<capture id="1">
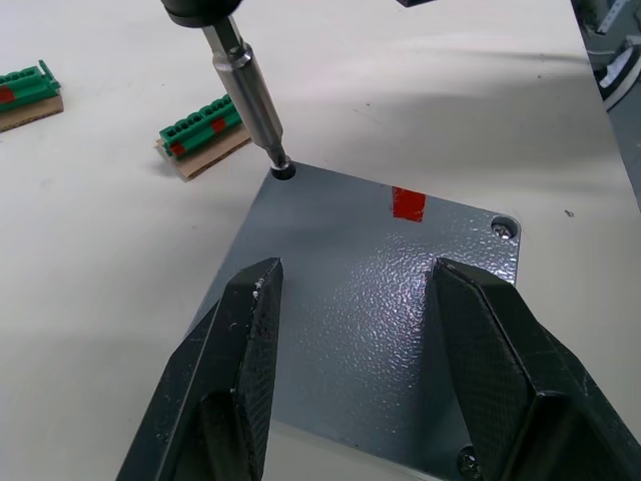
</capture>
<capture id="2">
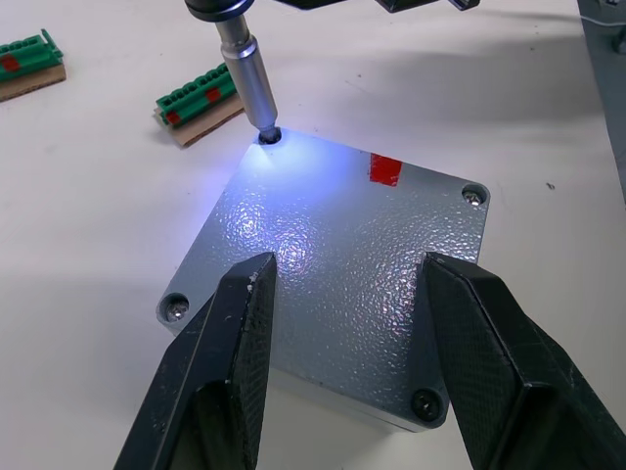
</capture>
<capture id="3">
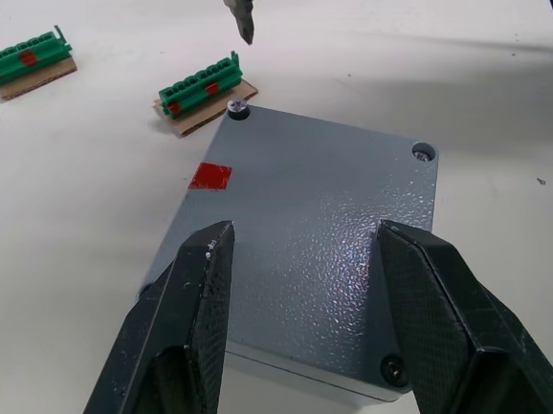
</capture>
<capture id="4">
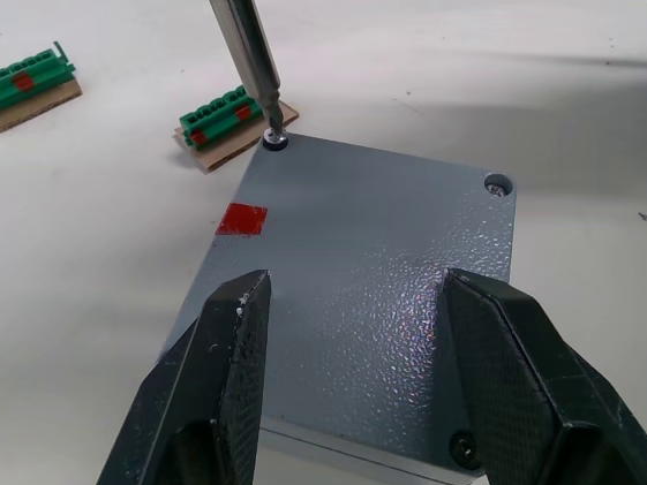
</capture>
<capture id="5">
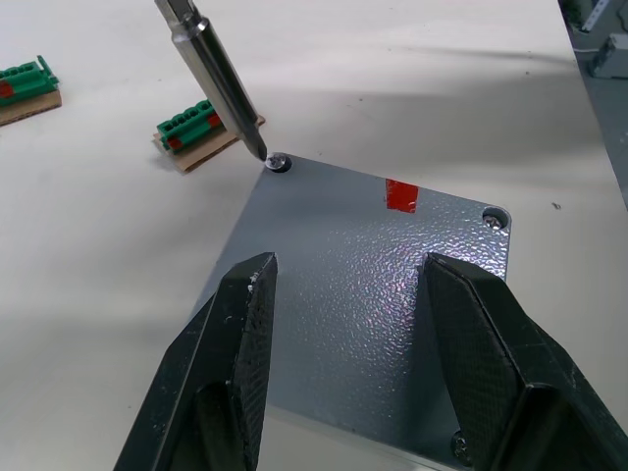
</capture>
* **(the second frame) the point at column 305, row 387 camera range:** 10.6 cm
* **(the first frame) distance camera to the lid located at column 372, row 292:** 9.7 cm
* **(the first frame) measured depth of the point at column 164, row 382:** 6.0 cm
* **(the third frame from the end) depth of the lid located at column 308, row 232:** 10.2 cm
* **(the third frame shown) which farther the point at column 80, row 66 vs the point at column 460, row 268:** the point at column 80, row 66
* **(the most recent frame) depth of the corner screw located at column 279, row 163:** 12.0 cm
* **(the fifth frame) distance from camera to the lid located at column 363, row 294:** 9.7 cm
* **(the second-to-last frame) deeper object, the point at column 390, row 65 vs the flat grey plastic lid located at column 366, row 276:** the point at column 390, row 65
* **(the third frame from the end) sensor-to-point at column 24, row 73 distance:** 21.4 cm
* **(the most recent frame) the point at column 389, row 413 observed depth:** 9.1 cm
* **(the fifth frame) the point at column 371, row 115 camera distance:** 21.1 cm
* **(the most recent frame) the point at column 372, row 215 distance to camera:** 10.6 cm
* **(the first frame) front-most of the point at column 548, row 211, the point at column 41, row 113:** the point at column 548, row 211
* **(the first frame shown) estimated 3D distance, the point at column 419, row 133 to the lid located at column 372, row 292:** 13.3 cm
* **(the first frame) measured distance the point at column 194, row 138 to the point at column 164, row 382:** 14.9 cm
